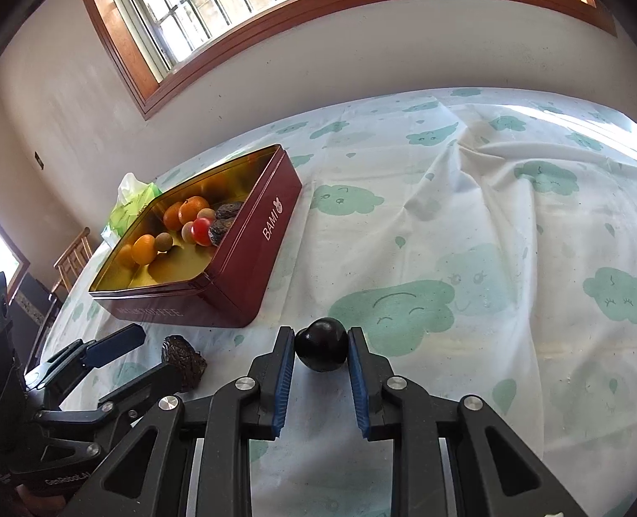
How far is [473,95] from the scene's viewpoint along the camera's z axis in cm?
32.1

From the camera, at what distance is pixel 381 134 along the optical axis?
0.969 ft

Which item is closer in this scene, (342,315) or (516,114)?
(342,315)

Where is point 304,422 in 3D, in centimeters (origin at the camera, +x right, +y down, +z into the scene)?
(-0.7, 7.9, 10.7)

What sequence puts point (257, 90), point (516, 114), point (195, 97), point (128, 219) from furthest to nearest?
point (195, 97) > point (257, 90) > point (128, 219) > point (516, 114)

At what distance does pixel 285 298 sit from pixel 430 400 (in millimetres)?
118

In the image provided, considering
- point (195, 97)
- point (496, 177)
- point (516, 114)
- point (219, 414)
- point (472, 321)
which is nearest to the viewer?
point (219, 414)

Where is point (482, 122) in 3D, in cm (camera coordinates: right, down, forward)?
(19.2, -16.4, 22.7)

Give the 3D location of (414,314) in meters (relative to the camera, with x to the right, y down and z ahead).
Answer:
(0.050, 0.029, 0.126)

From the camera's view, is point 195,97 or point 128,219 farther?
point 195,97

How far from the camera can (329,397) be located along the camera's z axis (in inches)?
4.40

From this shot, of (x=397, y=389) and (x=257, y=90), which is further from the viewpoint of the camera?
(x=257, y=90)

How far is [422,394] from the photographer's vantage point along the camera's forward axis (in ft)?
0.222

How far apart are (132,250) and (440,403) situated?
1.155 ft

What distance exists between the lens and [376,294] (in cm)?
14.3

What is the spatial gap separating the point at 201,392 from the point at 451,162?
252 mm

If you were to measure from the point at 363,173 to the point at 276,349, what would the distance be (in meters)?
0.195

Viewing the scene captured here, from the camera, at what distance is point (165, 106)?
661mm

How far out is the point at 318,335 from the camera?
0.109m

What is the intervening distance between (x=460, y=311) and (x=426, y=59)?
578mm

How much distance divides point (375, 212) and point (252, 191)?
94 millimetres

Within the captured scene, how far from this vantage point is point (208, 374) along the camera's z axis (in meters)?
0.146

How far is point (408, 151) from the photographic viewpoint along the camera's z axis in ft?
0.804
